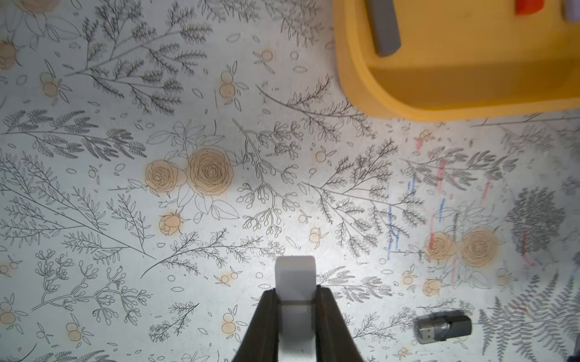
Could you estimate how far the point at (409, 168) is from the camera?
7 inches
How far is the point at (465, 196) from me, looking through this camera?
7 inches
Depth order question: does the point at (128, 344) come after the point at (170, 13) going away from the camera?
yes
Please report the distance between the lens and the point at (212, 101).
7 inches
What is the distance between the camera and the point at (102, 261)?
7 inches
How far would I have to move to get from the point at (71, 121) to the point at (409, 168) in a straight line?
11 inches
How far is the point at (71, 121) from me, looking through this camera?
6 inches
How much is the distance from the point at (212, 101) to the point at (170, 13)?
3 inches
